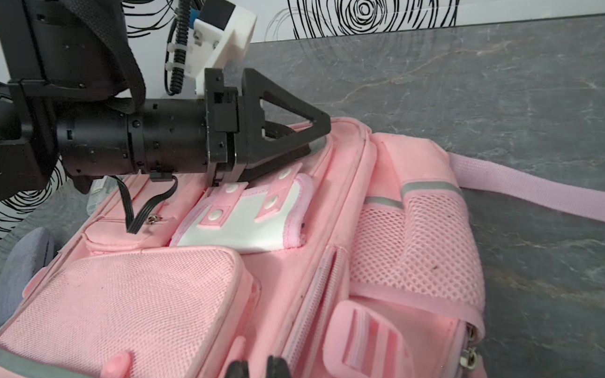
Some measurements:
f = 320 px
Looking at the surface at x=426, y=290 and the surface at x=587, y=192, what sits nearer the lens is the surface at x=426, y=290.
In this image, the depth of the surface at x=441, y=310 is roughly 6.0 in.
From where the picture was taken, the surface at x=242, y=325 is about 5.7 in away.
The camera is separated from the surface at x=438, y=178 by 8.5 in.
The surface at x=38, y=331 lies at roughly 7.3 in from the camera.
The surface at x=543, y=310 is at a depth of 8.6 in.
